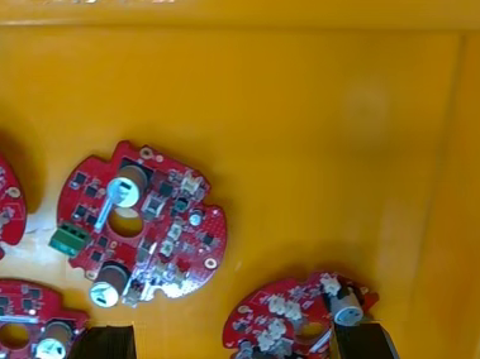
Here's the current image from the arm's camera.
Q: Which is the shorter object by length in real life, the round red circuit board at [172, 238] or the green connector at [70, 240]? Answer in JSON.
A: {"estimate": "green connector"}
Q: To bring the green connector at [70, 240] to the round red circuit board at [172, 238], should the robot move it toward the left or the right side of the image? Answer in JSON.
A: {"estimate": "right"}
